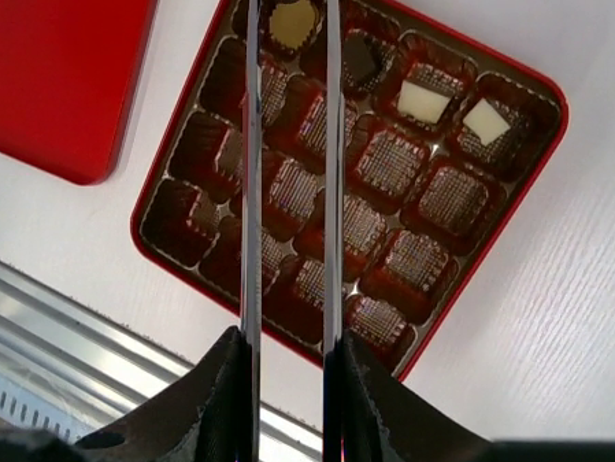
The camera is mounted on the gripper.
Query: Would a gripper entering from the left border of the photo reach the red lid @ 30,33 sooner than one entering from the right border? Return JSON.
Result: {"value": "yes"}
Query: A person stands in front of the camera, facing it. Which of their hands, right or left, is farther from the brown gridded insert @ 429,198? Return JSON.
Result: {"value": "right"}
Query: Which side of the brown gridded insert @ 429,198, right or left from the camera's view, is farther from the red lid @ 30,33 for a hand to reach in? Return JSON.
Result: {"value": "right"}
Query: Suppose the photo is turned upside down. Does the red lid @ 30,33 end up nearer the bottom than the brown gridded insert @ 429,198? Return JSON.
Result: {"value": "yes"}
